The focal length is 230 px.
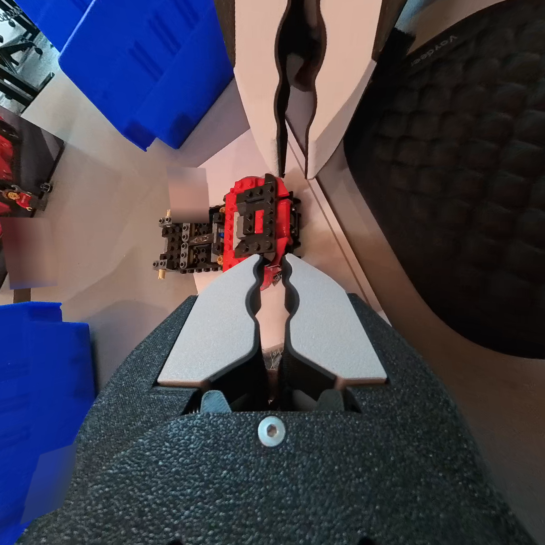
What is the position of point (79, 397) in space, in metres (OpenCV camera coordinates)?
(-0.175, 0.113, 0.207)

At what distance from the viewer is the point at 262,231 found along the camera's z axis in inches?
5.95

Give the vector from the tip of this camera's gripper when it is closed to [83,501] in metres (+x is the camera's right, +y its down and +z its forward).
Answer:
(-0.033, 0.050, -0.103)

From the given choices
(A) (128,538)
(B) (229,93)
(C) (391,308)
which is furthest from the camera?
(B) (229,93)

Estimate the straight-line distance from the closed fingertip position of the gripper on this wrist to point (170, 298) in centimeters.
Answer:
11.9

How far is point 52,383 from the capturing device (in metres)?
0.193

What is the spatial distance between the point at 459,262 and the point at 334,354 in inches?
3.52

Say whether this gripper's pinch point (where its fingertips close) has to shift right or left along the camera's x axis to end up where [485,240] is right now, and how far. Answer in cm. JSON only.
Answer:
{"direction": "right", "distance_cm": 10.2}

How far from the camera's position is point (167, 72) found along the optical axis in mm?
188

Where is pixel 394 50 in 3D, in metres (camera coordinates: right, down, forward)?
(0.084, -0.153, 0.157)

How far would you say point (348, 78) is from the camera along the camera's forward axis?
0.342 feet

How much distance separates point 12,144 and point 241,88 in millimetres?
394

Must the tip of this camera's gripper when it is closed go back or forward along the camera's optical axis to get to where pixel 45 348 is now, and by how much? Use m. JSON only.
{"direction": "forward", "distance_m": 0.054}

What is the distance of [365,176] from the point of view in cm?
14.3

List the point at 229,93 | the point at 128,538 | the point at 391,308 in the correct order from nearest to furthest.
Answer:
the point at 128,538, the point at 391,308, the point at 229,93

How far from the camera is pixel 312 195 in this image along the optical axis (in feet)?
0.553

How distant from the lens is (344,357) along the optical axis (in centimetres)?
6.9

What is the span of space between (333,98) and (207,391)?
0.132 metres

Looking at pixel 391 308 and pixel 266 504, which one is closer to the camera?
pixel 266 504

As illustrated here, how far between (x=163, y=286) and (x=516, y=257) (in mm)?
243

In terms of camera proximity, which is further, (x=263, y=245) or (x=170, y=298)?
(x=170, y=298)

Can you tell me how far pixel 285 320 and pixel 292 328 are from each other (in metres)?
0.082

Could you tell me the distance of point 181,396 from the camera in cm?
6.0

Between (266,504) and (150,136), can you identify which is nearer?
(266,504)

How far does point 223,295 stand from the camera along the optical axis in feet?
0.313

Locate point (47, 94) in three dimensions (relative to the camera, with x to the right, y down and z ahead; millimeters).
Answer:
(-412, -326, 419)

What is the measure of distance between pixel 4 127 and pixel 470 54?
495 millimetres
